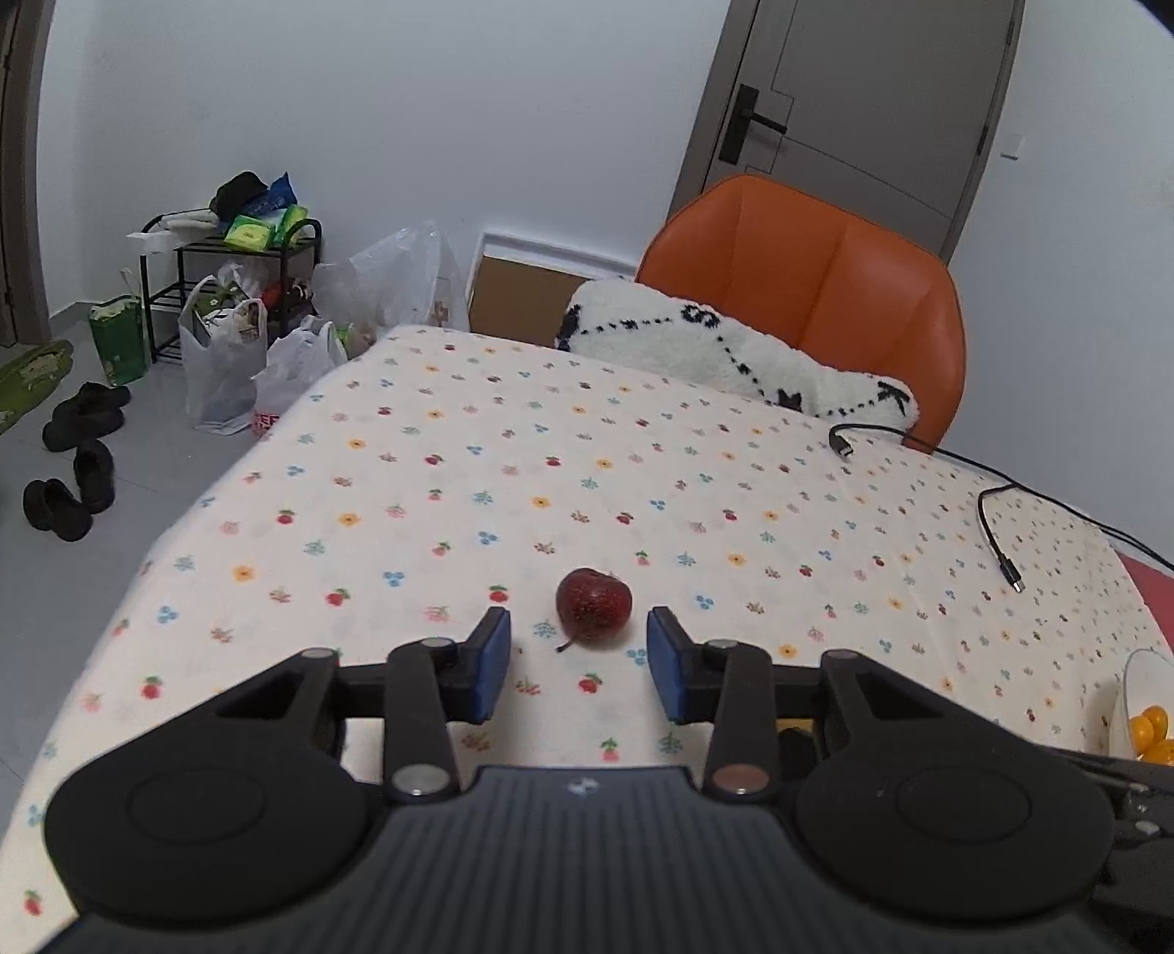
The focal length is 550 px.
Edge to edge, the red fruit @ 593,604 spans 2.5 cm.
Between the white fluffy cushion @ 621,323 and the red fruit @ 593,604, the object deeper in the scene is the white fluffy cushion.
